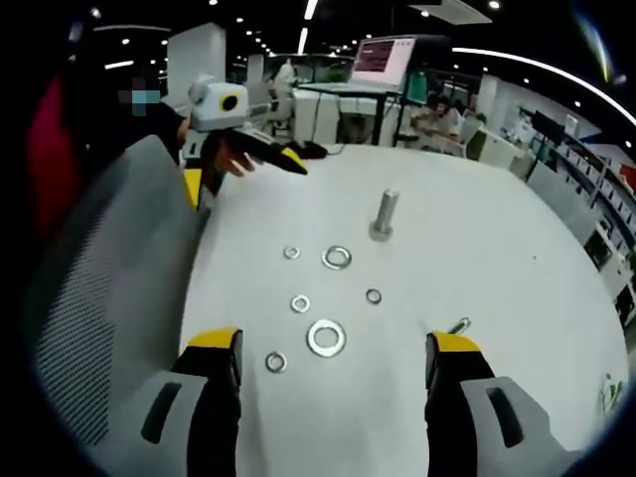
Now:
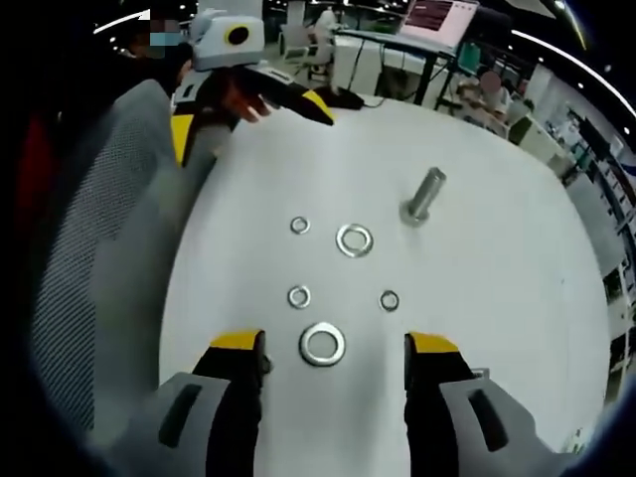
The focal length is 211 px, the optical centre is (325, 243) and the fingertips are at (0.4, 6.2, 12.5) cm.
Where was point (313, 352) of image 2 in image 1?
[319, 345]
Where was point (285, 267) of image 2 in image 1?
[283, 284]
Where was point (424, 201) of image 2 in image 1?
[385, 218]
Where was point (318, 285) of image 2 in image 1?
[314, 293]
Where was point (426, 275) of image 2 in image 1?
[400, 273]
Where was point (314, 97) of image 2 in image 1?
[290, 153]
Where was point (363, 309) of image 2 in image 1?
[353, 306]
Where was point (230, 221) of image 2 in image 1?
[232, 256]
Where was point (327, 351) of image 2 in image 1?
[331, 343]
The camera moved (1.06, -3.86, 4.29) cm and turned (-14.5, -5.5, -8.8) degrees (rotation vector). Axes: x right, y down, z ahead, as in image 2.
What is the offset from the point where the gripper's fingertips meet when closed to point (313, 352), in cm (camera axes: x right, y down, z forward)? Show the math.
Match in image 1: (319, 345)
Lens distortion: small
With the camera's turn undone = (319, 345) rotated by (14.5, 5.5, 8.8) degrees = (329, 285)
Shift in y = 285 − 352 = -67 px
Pixels from centre = 285 − 243 = 42 px
Depth = (focal length × move down − pixels from centre × move ahead) / shift = (211 × (-3.86) − 42 × 4.29) / (-67) = (-814.46 − 180.18) / (-67) = -994.64 / (-67) = 14.8 cm
Right of the camera ≈ -0.9 cm
Down from the camera ≈ 8.5 cm
Offset = (right, down, depth) − fingertips = (-0.9, 8.5, 14.8) − (0.4, 6.2, 12.5) = (-1.3, 2.3, 2.3) cm
Would the fingertips close on that exact spot? no
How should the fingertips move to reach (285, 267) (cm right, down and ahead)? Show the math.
Match in image 1: (283, 284)
Lens distortion: small
With the camera's turn undone = (283, 284) rotated by (14.5, 5.5, 8.8) degrees = (303, 225)
Shift in y = 225 − 267 = -42 px
Pixels from centre = 225 − 243 = -18 px
Depth = (focal length × move down − pixels from centre × move ahead) / shift = (211 × (-3.86) − (-18) × 4.29) / (-42) = (-814.46 − (-77.22)) / (-42) = -737.24 / (-42) = 17.6 cm
Right of the camera = (x − centre x) × depth / focal length = (285 − 325) × 17.6 / 211 = -3.3 cm
Down from the camera = (y − centre y) × depth / focal length = (267 − 243) × 17.6 / 211 = 2.0 cm
Offset = (right, down, depth) − fingertips = (-3.3, 2.0, 17.6) − (0.4, 6.2, 12.5) = (-3.7, -4.2, 5.1) cm
Would the fingertips close on that exact spot? no
